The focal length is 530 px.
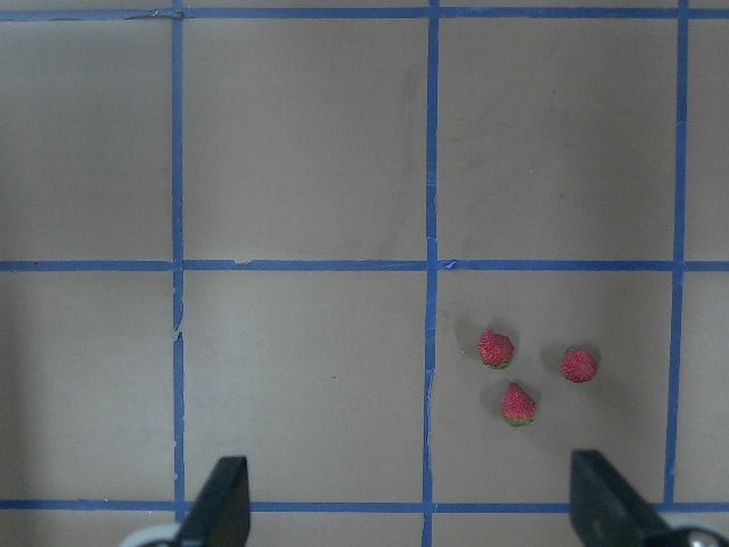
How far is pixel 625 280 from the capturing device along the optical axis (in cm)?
50.7

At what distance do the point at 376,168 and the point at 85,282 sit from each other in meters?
0.301

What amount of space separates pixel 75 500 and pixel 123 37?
0.453 meters

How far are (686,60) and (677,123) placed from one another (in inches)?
2.32

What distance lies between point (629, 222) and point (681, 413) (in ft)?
0.633

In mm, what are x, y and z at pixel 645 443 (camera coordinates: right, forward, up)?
(273, 515, -165)

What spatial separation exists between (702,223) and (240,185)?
17.40 inches

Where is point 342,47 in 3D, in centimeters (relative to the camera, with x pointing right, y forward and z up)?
(-2.2, 49.7, 21.4)

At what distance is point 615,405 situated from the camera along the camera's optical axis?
20.23 inches

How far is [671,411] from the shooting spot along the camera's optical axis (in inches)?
20.21

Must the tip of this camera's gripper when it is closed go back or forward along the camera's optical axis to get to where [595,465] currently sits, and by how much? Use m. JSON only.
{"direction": "back", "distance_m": 0.026}

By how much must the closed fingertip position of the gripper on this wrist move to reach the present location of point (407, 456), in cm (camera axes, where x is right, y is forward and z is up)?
(2.8, 35.7, -11.9)

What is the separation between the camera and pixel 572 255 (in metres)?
0.506

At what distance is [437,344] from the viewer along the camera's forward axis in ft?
1.678

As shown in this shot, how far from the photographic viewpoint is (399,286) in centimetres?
50.9

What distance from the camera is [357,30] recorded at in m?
0.496

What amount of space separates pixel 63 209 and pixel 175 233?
0.111 meters

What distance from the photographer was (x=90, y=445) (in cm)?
51.8

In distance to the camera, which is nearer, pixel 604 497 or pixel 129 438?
pixel 604 497

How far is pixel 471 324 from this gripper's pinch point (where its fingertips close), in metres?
0.361

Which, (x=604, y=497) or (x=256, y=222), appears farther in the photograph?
(x=256, y=222)

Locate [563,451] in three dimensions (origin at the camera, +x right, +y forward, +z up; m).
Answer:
(0.193, 0.516, -0.173)

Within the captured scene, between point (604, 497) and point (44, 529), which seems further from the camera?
point (44, 529)

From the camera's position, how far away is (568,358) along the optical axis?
0.494m

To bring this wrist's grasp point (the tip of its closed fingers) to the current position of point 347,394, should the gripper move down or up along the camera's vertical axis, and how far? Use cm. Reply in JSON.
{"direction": "down", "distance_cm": 5.9}
